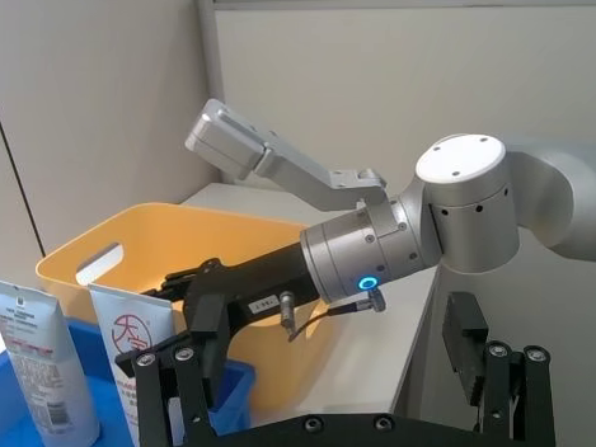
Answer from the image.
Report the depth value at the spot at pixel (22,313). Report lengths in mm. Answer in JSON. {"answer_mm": 378}
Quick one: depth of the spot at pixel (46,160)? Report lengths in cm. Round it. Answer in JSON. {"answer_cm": 63}
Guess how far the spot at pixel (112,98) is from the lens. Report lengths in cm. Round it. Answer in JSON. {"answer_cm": 73}
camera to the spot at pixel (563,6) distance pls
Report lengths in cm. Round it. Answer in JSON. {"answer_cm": 70}
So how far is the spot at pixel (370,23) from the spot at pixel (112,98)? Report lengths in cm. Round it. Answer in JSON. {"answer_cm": 41}
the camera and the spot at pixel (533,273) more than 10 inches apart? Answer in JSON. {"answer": true}
